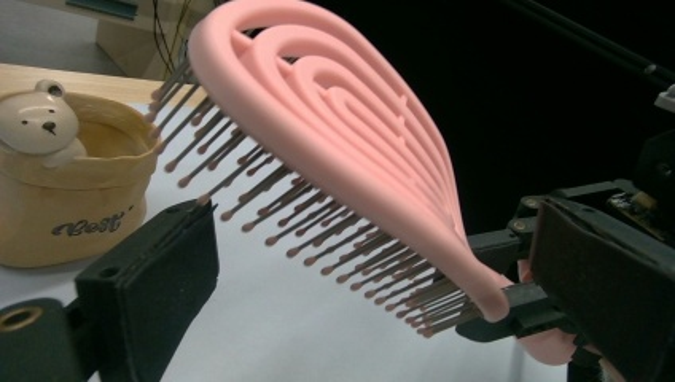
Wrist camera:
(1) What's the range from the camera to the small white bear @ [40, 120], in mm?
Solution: about 143 millimeters
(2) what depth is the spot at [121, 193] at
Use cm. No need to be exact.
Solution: about 19 centimeters
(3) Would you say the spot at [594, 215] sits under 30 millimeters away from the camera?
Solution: no
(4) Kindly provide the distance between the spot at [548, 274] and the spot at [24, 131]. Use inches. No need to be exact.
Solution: about 8 inches
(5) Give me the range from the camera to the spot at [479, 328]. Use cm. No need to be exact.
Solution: about 13 centimeters
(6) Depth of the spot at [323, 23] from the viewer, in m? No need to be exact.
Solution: about 0.10 meters
